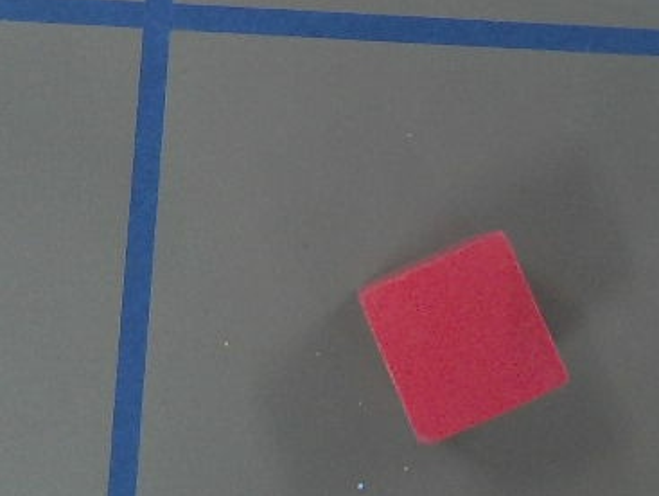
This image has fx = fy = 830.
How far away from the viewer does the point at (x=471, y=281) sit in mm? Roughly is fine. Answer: ~251 millimeters.
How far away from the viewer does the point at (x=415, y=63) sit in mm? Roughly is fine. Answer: ~302 millimeters.
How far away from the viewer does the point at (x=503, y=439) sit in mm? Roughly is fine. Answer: ~302 millimeters.
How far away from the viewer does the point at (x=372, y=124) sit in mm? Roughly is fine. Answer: ~303 millimeters.
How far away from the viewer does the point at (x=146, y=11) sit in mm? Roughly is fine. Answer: ~306 millimeters.
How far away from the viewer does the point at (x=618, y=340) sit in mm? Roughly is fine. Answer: ~300 millimeters.
